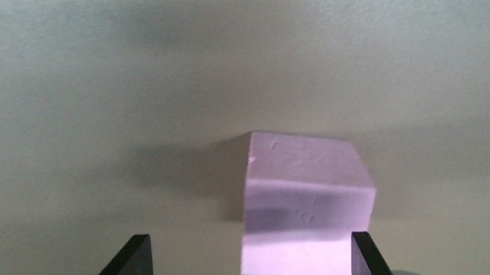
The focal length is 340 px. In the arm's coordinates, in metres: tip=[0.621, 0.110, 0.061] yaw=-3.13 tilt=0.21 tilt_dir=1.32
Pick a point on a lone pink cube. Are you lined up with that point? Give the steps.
Lone pink cube: pixel (308, 191)
Spot straight below the gripper: (254, 226)
Offset right in the image ~ 0.027 m
Offset up in the image ~ 0.020 m
Image right, in the arm's axes = (cos(yaw), sin(yaw)) = (cos(-3.13), sin(-3.13)) = (-1.000, -0.012)
Image up, in the arm's axes = (-sin(yaw), cos(yaw)) = (0.012, -1.000)
Move = offset right * image right + offset up * image up = 0.027 * (-1.000, -0.012) + 0.020 * (0.012, -1.000) = (-0.027, -0.020) m
Goal = tip + move = (0.621, 0.110) + (-0.027, -0.020) = (0.594, 0.090) m
Length of the move = sqrt((-0.027)**2 + (-0.020)**2) = 0.034 m
Lined up (within 0.02 m)? 0.034 >= 0.02, so no
